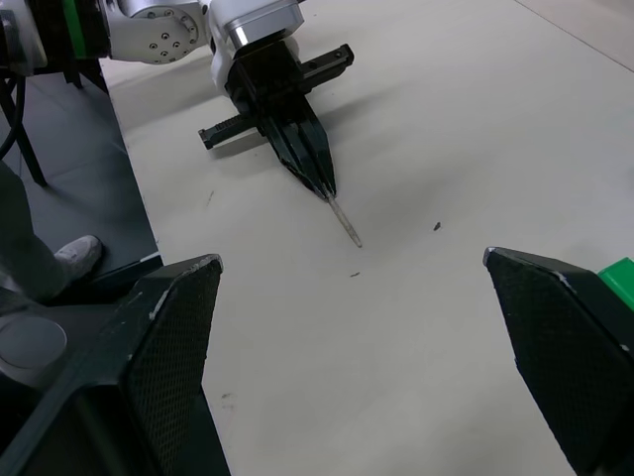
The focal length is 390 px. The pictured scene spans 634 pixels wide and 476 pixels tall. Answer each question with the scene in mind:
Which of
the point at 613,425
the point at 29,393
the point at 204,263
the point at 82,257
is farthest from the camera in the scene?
the point at 82,257

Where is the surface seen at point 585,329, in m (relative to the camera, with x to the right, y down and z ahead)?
(0.045, 0.016, 0.064)

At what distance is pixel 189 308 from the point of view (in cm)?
7.8

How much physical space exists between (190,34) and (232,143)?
0.088 meters

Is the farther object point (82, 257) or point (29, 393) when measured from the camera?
point (82, 257)

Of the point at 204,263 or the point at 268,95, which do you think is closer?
the point at 204,263

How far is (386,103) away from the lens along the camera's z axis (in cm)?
31.9

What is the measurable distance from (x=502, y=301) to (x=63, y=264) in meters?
1.048

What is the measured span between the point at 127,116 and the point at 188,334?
33.1 cm

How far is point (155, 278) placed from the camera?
76 millimetres

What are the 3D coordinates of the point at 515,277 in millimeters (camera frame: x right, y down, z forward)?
(46, 9, 88)

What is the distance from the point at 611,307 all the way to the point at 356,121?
266 mm

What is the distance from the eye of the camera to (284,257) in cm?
24.5

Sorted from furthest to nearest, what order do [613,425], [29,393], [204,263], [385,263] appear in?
[29,393]
[385,263]
[204,263]
[613,425]

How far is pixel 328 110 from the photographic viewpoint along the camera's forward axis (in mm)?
319

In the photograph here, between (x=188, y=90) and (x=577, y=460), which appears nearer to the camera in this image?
(x=577, y=460)

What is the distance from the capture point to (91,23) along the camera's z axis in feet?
0.884

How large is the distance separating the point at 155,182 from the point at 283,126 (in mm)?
108

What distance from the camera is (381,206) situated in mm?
259

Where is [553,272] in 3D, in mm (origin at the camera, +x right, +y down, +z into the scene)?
(46, 7, 75)

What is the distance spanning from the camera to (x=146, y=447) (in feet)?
0.198

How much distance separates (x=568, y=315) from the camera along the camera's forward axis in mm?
69

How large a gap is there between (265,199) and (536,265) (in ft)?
0.692
